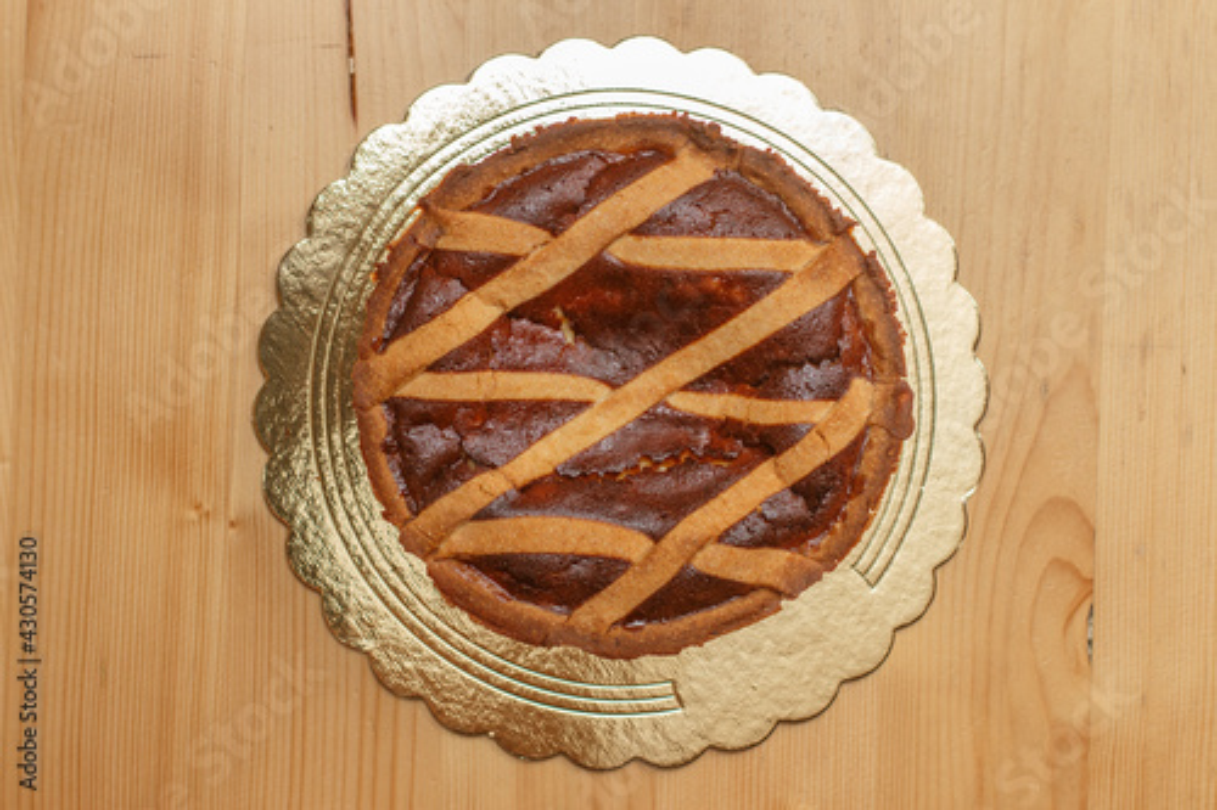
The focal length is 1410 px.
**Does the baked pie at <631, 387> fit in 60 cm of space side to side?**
Yes.

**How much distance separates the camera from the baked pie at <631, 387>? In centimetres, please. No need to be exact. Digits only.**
60

